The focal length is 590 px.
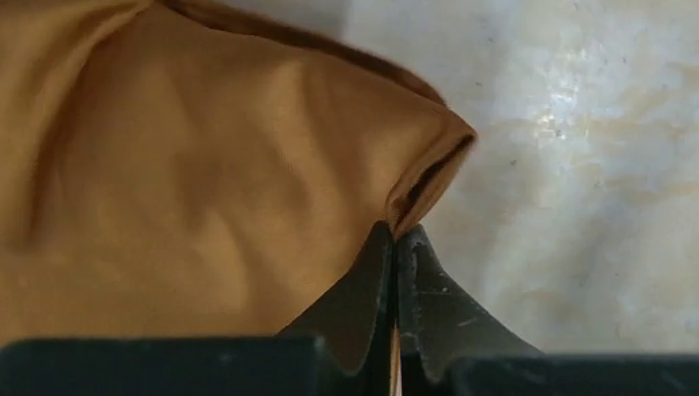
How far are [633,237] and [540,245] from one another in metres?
0.047

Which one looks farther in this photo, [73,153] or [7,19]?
[73,153]

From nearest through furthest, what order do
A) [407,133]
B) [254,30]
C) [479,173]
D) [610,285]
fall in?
1. [407,133]
2. [254,30]
3. [479,173]
4. [610,285]

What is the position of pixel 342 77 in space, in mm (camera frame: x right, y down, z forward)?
(-2, -45, 217)

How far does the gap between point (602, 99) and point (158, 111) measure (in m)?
0.185

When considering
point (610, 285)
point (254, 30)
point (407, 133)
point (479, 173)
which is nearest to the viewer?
point (407, 133)

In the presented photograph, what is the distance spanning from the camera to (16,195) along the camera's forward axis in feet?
0.801

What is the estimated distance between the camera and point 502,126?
252mm

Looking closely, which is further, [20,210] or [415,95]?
[20,210]

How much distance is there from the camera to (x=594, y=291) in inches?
11.35

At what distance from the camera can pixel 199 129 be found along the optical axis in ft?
0.742

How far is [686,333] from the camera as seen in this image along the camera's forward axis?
29.9 cm

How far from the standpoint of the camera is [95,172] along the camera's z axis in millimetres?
240

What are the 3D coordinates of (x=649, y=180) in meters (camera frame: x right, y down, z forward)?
(0.141, -0.008, 0.263)

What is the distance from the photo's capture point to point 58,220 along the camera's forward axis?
0.833ft

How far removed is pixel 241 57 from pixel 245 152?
1.39 inches

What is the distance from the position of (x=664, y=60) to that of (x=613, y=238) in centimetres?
8.8

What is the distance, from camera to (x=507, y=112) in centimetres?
24.9

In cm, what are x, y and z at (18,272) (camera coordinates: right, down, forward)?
(-14.4, 3.2, 26.9)

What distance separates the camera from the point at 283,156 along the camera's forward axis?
223mm

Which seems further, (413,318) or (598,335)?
(598,335)

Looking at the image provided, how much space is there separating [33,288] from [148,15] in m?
0.135

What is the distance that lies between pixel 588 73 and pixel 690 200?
0.086 m
